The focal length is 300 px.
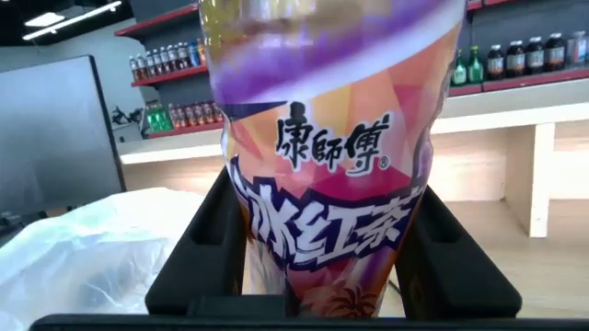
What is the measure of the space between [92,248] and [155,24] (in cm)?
190.5

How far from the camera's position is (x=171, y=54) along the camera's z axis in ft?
6.452

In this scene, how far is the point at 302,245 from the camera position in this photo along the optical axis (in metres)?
0.077

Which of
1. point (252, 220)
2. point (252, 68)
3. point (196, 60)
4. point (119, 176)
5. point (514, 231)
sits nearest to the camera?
point (252, 68)

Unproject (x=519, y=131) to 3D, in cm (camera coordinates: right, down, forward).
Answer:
(31.2, -4.6, 41.2)

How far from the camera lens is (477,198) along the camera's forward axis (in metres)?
0.512

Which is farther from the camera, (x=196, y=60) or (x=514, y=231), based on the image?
(x=196, y=60)

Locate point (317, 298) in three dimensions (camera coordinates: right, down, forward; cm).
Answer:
(0.7, 3.9, 8.7)

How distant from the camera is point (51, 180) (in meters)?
0.641

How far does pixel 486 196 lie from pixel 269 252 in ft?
1.765

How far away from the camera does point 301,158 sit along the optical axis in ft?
0.216

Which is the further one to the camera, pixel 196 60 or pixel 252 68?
pixel 196 60

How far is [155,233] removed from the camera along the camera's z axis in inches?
19.04

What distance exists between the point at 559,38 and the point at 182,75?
82.51 inches

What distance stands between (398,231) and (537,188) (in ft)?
1.356

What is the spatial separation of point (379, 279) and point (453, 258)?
0.92 inches

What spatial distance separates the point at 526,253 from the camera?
1.255ft

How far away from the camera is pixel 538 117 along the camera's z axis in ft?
1.163

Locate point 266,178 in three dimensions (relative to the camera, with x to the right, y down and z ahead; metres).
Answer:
(-0.006, 0.003, 0.072)

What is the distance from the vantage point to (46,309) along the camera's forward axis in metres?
0.419

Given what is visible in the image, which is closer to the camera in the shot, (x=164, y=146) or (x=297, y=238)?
(x=297, y=238)

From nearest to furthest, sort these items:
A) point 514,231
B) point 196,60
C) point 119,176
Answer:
point 514,231 < point 119,176 < point 196,60

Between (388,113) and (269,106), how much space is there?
2.5 cm
